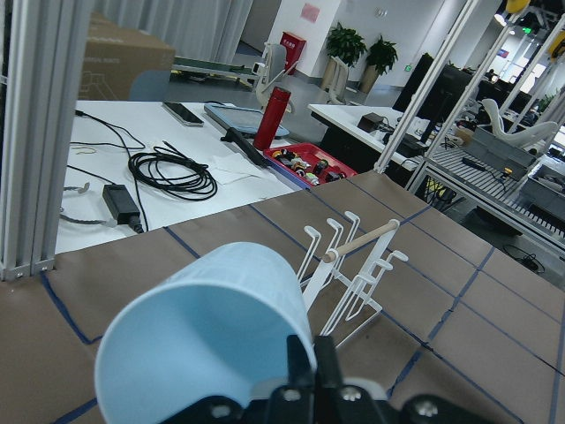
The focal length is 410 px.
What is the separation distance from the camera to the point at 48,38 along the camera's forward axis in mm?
397

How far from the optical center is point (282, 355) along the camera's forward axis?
0.194 meters

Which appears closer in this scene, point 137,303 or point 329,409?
point 329,409

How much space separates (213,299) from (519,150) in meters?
2.394

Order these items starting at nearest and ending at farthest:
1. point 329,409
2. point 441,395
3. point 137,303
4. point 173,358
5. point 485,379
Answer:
point 329,409
point 137,303
point 173,358
point 441,395
point 485,379

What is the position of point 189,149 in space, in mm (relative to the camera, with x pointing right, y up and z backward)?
(-287, 192, -1231)

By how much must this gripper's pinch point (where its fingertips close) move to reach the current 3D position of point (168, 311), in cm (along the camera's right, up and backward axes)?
(-6.5, 1.3, -2.5)

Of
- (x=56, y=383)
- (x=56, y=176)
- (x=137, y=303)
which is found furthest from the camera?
(x=56, y=176)

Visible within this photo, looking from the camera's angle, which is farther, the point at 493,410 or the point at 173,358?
the point at 493,410

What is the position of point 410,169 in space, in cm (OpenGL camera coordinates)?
(60.8, 21.6, -198.6)

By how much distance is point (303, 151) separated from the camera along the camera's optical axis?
156.1 centimetres

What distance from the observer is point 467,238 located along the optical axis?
1290 millimetres

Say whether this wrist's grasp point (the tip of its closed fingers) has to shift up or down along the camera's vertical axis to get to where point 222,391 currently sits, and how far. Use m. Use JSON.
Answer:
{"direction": "down", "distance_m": 0.021}

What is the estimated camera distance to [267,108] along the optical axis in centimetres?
137.3

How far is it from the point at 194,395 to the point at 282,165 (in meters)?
1.164

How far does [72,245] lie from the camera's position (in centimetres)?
74.0

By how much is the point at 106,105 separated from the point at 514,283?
131.1cm

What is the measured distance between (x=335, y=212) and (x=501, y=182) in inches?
55.02

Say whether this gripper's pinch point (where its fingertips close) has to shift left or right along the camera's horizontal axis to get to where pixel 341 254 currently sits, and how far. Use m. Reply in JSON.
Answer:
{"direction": "right", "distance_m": 0.067}

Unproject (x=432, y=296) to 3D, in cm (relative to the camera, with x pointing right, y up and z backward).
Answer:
(32.9, -18.4, -91.3)

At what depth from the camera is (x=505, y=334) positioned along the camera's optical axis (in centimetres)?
89.7

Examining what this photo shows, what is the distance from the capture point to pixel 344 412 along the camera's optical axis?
0.106m

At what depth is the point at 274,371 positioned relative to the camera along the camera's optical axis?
18.7 centimetres

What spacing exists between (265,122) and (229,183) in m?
0.335

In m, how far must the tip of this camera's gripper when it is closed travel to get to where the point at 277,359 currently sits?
0.038

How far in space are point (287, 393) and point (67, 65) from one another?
439 millimetres

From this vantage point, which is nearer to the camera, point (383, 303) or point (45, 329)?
point (45, 329)
